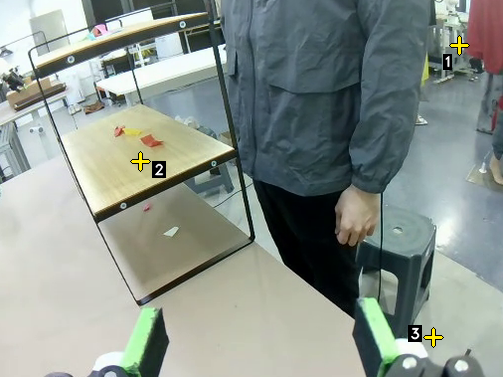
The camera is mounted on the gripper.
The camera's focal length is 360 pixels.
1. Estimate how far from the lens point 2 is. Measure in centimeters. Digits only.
49.6
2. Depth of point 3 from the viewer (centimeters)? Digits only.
113.0
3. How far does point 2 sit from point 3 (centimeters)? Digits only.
120.6
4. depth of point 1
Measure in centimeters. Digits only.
372.1
